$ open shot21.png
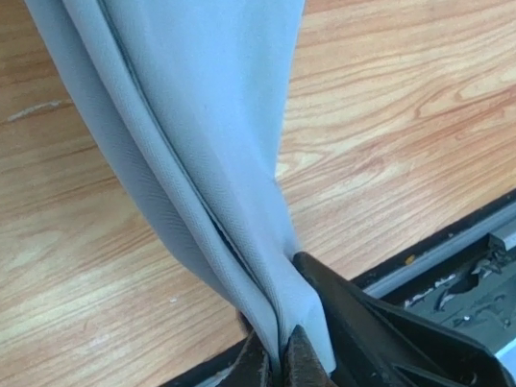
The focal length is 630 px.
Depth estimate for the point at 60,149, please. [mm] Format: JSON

{"estimate_mm": 160}

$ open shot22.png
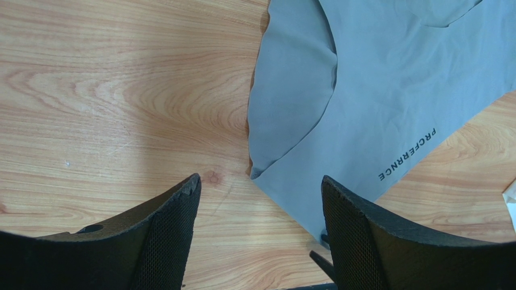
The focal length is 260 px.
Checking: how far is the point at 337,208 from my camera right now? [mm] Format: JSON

{"estimate_mm": 118}

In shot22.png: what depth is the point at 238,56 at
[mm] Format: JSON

{"estimate_mm": 185}

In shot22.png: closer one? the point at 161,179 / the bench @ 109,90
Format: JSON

{"estimate": "bench @ 109,90"}

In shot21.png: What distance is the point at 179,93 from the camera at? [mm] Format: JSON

{"estimate_mm": 135}

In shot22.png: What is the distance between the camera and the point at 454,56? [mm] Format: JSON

{"estimate_mm": 252}

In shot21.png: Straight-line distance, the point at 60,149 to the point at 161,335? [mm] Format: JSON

{"estimate_mm": 84}

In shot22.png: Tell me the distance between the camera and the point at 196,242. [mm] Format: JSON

{"estimate_mm": 215}

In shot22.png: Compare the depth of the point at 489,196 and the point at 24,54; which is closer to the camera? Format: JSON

{"estimate": "point at 24,54"}

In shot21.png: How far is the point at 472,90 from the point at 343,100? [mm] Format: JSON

{"estimate_mm": 77}

